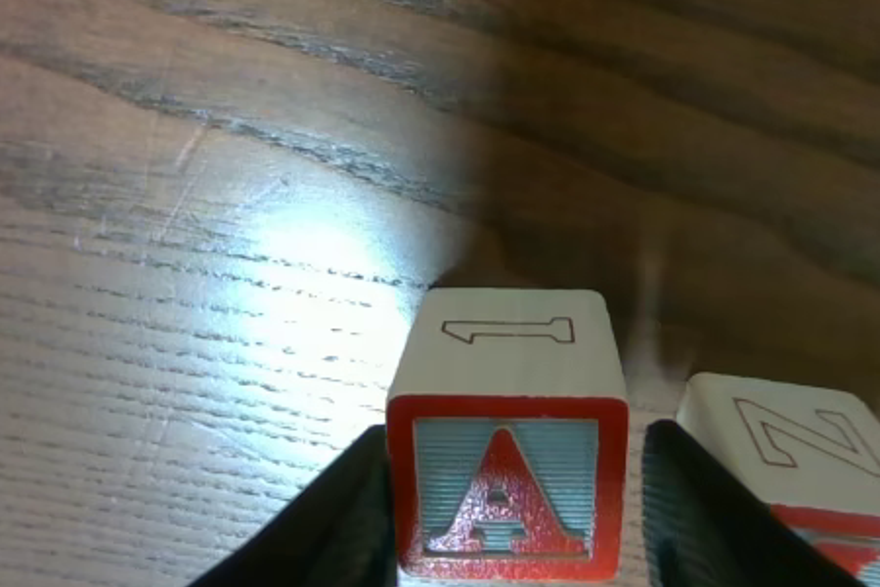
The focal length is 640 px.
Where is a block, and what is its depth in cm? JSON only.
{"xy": [509, 406], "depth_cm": 7.7}
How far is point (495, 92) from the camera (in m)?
0.095
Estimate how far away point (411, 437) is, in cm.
7.8
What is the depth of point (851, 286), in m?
0.105
